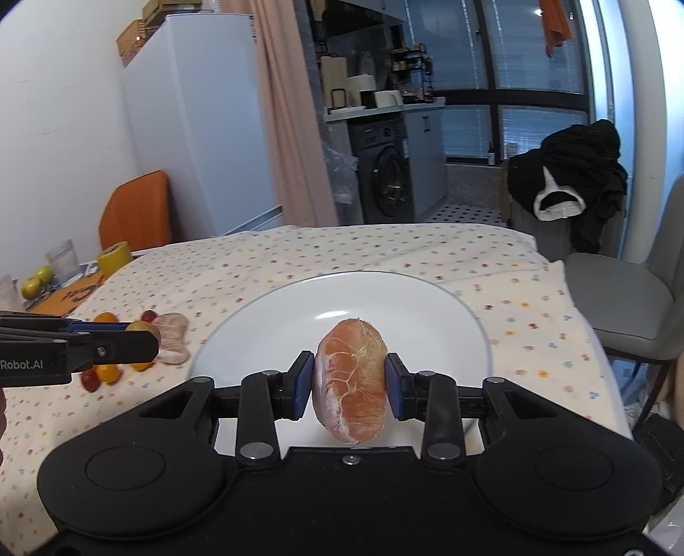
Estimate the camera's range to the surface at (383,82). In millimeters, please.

2332 mm.

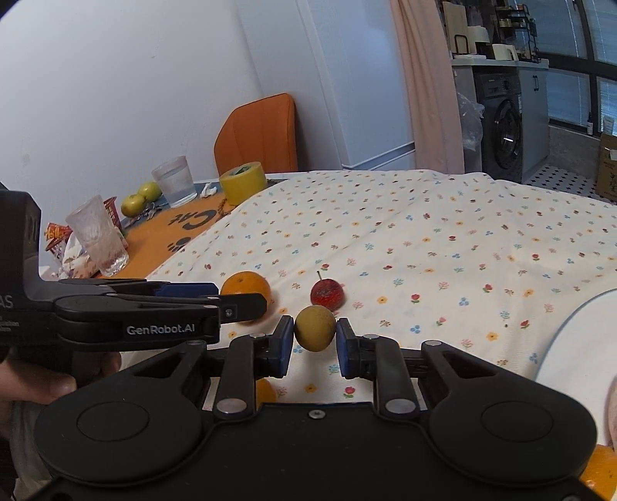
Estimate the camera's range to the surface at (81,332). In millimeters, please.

91 mm.

